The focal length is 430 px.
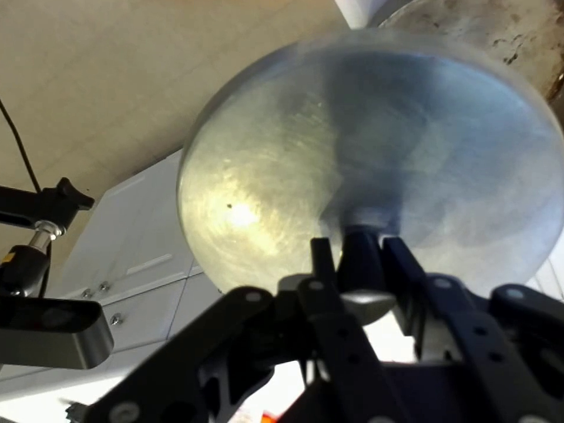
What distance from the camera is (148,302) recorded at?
0.915 meters

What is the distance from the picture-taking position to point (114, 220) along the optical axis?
1.378 meters

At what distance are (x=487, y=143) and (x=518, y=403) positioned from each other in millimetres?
91

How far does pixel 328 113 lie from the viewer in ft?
0.465

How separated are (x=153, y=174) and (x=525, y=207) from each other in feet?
4.559

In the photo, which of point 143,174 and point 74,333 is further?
point 143,174

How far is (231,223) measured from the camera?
17.0 centimetres

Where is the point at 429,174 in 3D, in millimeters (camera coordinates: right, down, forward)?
(51, -13, 150)

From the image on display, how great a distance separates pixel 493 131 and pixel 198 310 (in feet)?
2.359

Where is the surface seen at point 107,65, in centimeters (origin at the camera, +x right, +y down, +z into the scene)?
(-54.2, -45.3, 134.0)

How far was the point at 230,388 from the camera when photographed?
114 millimetres

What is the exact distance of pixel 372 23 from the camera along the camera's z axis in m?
0.272

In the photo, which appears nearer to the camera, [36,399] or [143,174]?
[36,399]

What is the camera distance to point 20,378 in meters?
1.091

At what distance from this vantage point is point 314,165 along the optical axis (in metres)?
0.153

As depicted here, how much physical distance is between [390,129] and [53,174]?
1841 millimetres

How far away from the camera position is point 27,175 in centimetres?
174.2

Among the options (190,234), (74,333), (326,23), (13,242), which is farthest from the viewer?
(13,242)

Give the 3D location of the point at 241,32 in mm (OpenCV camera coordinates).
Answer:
(-113, -502, 1208)

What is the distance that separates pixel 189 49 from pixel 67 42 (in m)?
0.379

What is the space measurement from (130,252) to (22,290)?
2.854 feet

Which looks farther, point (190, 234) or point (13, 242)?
point (13, 242)

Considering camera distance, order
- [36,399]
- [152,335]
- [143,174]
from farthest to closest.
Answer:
[143,174] > [36,399] > [152,335]
